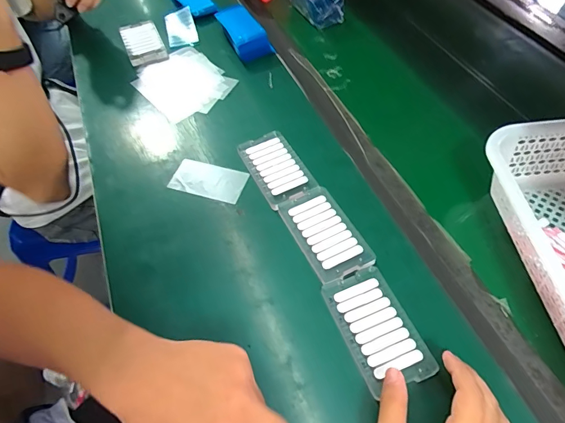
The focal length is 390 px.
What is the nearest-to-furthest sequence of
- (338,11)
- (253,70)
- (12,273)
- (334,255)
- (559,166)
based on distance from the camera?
(12,273) → (334,255) → (559,166) → (253,70) → (338,11)

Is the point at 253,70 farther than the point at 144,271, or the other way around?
the point at 253,70

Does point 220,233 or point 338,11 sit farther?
point 338,11

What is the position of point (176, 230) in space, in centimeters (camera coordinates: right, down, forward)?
(-13.5, 2.5, 49.8)

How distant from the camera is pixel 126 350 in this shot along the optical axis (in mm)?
289

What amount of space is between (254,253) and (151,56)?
0.44 meters

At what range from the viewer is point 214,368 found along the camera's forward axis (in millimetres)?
279

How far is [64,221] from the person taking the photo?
0.78 meters

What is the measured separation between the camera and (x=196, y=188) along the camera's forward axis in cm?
53.2

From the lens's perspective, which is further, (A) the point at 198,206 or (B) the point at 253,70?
(B) the point at 253,70

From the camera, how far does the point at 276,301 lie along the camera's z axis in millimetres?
433

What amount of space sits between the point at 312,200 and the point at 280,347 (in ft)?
0.60

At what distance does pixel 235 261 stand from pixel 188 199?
0.389 feet

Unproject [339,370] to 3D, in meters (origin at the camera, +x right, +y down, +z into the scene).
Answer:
(0.055, 0.156, 0.382)

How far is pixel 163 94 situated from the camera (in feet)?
2.13

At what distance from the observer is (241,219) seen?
19.64 inches

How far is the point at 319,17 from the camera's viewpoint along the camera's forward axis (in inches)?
29.20

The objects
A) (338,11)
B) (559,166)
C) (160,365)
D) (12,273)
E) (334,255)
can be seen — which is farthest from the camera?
(338,11)

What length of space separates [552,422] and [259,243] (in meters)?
0.33

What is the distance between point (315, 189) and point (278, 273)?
4.91 inches

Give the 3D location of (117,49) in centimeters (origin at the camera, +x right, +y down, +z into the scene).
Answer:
(-30.7, -30.2, 73.0)

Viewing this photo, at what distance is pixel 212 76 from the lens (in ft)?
2.18

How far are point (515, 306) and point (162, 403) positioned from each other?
14.58 inches
